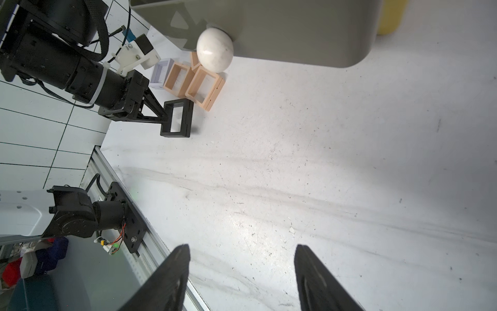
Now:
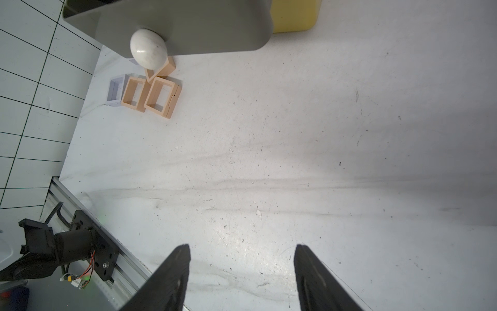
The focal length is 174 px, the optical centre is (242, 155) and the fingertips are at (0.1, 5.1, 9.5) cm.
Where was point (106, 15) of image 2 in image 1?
[176, 9]
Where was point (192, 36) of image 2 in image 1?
[266, 43]
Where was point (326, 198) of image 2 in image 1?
[376, 235]
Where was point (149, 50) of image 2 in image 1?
[217, 53]
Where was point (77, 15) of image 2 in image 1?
[144, 5]
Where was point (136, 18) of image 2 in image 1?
[209, 15]
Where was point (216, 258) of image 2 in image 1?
[239, 263]
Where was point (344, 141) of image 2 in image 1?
[411, 176]
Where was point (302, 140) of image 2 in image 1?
[356, 164]
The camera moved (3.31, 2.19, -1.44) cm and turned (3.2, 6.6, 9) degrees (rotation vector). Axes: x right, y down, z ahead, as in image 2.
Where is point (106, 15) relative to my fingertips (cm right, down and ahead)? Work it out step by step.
In image 1: (176, 9)
Lens distortion: small, but non-square pixels can throw off triangulation
Depth ≈ 14.2 cm
Right of the camera ≈ -11.1 cm
Down from the camera ≈ -10.7 cm
Offset = (right, down, depth) - fingertips = (-11.1, -10.7, 14.2) - (0.1, 5.1, 9.5) = (-11.2, -15.8, 4.7) cm
Between the fingers? no
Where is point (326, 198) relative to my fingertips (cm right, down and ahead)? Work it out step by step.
In image 1: (376, 235)
Lens distortion: small
With the camera's turn undone = (376, 235) rotated by (-3.2, -6.6, -9) degrees = (360, 221)
Parallax in x = 360 - 326 = 34 px
Pixels from centre = 360 - 242 = 118 px
Depth = (focal length × move right - pixels from centre × move ahead) / parallax = (174 × 3.31 - 118 × (-1.44)) / 34 = (575.94 - (-169.92)) / 34 = 745.86 / 34 = 21.9 cm
Right of the camera ≈ 10.6 cm
Down from the camera ≈ 5.1 cm
Offset = (right, down, depth) - fingertips = (10.6, 5.1, 21.9) - (0.1, 5.1, 9.5) = (10.5, 0.0, 12.4) cm
Between the fingers? no
